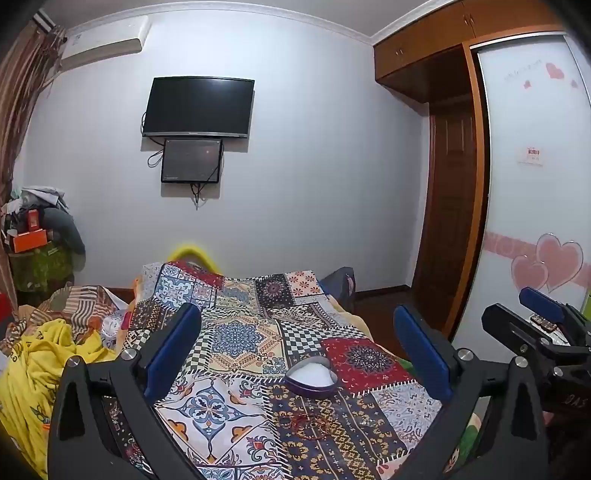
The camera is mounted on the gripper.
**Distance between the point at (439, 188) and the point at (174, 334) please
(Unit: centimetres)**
229.3 cm

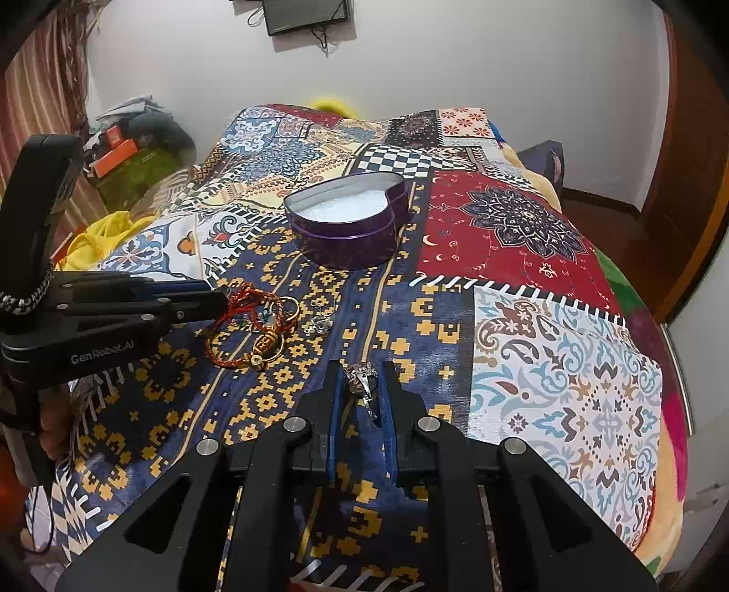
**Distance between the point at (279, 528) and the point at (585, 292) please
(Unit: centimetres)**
20.3 cm

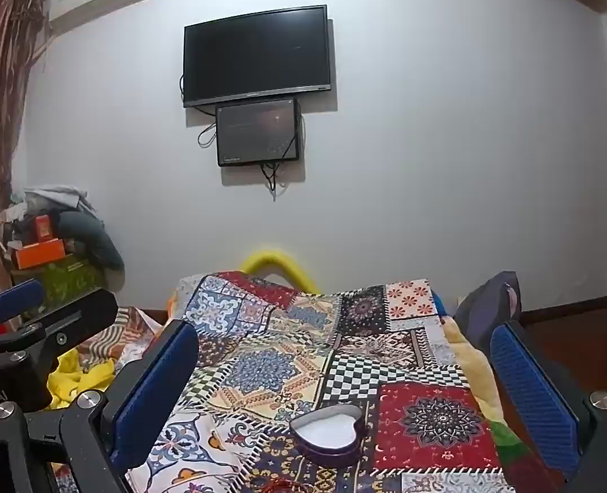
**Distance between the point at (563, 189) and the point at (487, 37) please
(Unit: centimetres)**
90.5 cm

